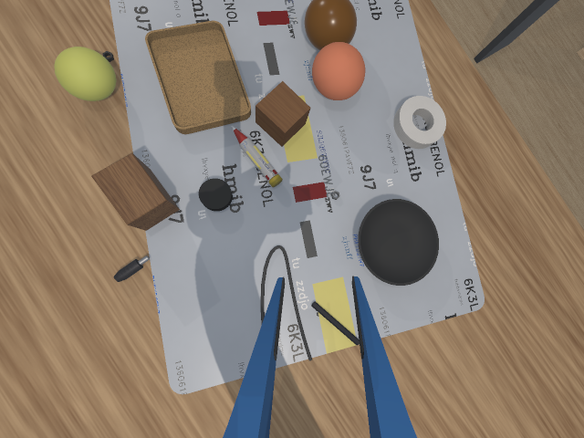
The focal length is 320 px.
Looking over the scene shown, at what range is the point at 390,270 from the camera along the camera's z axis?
1.294ft

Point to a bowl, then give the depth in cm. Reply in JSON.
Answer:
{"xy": [398, 242], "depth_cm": 40.4}

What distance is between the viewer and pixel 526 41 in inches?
63.57

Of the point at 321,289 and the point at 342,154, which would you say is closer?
the point at 321,289

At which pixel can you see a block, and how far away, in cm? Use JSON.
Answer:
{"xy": [135, 192], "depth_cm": 32.9}

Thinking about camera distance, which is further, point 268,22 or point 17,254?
point 268,22

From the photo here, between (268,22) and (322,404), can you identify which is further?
(268,22)

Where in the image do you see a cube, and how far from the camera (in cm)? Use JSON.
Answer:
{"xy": [281, 113], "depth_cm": 36.9}

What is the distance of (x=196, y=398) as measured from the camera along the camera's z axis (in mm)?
361

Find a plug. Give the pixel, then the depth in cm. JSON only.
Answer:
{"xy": [130, 269], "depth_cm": 36.1}

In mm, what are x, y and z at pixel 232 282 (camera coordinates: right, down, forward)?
(-67, 74, 381)

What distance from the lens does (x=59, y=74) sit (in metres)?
0.35

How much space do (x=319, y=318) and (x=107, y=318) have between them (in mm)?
232

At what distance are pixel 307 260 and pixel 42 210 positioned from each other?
29.3 cm

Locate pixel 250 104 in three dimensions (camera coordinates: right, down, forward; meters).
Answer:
(-0.049, -0.140, 0.398)

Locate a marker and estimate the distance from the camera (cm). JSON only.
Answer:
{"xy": [257, 159], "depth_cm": 38.8}

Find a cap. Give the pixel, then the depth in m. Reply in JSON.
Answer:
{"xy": [215, 194], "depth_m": 0.378}

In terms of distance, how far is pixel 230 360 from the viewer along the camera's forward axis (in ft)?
1.21

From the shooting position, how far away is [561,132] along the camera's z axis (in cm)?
155.9

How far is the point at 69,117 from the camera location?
390 mm

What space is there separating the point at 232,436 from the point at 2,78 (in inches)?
18.93

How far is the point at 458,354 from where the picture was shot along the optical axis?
0.40m

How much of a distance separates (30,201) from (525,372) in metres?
0.64
